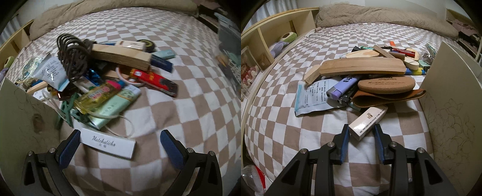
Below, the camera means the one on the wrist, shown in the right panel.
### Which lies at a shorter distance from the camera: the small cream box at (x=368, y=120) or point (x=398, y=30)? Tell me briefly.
Looks like the small cream box at (x=368, y=120).

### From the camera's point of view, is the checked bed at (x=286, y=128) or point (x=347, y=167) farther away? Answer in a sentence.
That would be the checked bed at (x=286, y=128).

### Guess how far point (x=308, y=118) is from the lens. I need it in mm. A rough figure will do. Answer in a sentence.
It's 135 millimeters away.

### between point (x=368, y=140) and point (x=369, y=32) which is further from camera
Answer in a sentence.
Point (x=369, y=32) lies farther out.

